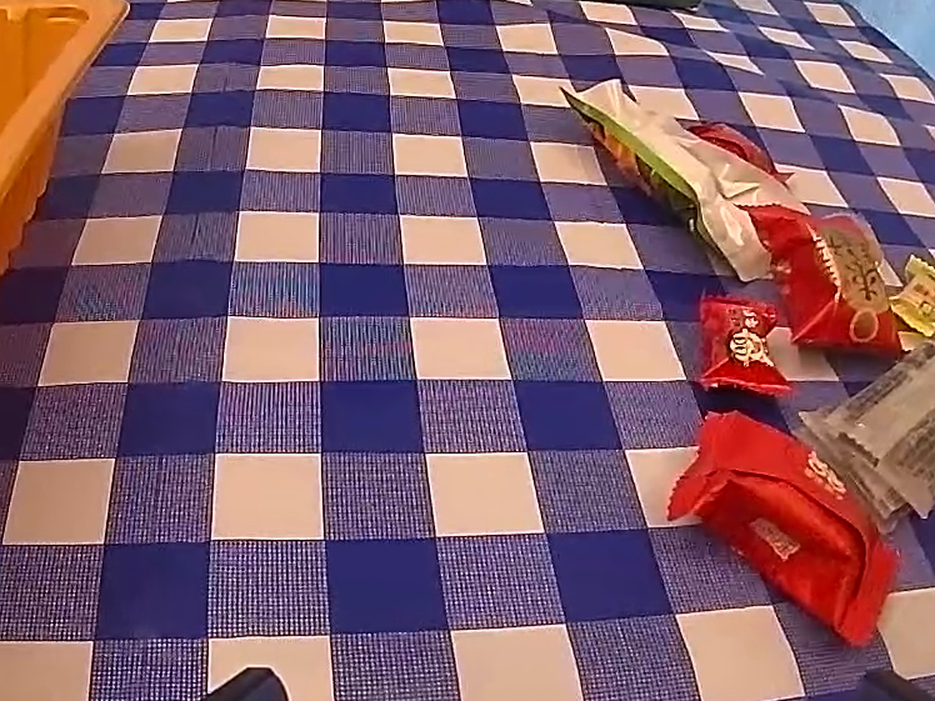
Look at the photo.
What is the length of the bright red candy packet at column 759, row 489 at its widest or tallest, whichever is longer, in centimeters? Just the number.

6

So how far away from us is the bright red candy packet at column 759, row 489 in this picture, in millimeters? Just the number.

229

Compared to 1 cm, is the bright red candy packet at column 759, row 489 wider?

Yes

